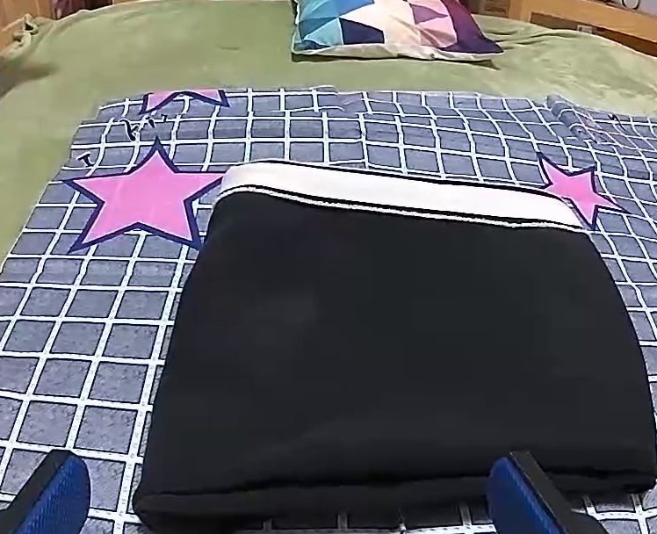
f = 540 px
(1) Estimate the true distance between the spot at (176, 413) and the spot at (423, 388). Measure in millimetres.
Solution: 140 millimetres
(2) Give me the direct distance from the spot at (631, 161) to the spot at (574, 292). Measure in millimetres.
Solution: 369 millimetres
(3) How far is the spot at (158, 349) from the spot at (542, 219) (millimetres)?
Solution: 313 millimetres
